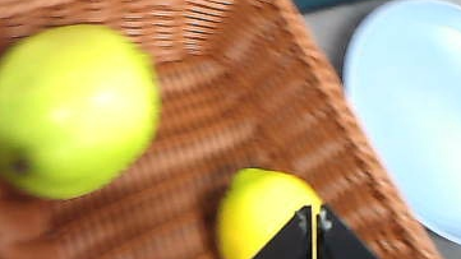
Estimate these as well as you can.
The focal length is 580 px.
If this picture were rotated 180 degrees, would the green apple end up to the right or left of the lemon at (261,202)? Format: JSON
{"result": "right"}
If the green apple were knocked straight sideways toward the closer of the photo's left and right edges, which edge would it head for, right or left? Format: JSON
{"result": "left"}
